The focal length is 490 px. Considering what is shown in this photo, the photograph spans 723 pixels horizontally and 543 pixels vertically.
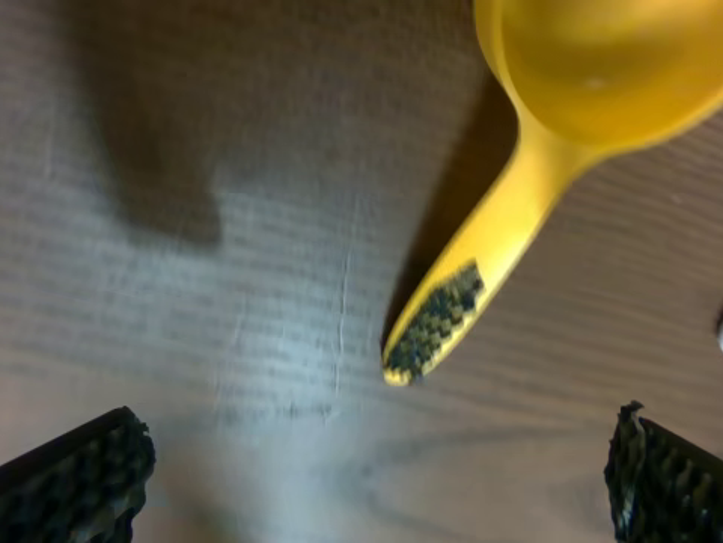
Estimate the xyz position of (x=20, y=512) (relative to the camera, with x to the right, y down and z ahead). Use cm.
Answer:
(-4.6, 3.3, 6.8)

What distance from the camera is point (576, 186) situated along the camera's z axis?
5.62 inches

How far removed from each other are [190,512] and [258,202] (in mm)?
123

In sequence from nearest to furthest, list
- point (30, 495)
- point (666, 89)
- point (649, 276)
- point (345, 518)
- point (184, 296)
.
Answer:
point (30, 495), point (666, 89), point (184, 296), point (649, 276), point (345, 518)

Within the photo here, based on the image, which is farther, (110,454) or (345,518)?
(345,518)

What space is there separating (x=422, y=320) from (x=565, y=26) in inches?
3.35

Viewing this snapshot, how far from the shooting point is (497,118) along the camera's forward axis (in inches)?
5.11

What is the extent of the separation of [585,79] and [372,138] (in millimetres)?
56

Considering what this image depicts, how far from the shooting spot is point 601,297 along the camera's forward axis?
164mm

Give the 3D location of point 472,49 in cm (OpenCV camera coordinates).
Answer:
(2.8, -5.5, 12.0)

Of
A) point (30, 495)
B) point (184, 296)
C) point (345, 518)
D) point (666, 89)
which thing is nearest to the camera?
point (30, 495)

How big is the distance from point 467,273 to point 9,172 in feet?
0.377

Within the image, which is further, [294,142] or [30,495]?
[294,142]

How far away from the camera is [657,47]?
0.384 ft

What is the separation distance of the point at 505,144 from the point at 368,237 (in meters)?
0.046

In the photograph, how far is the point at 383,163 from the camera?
0.429ft

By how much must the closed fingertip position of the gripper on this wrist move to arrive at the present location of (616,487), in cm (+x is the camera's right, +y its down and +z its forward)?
(4.9, 1.1, 0.2)

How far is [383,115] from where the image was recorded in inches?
4.92

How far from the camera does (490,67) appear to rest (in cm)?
12.3

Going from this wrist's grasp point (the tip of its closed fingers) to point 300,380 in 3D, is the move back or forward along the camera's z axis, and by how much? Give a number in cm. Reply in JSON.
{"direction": "forward", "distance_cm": 6.6}

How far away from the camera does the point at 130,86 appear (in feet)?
0.373

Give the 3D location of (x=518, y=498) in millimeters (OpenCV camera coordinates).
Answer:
(69, 100, 211)

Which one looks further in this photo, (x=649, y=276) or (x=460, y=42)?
(x=649, y=276)

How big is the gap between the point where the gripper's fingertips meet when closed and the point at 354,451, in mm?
92

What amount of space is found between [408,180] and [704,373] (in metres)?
0.155

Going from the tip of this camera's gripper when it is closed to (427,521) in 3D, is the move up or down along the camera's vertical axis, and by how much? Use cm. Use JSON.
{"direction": "down", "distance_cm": 7.3}

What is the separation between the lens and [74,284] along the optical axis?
0.439 ft
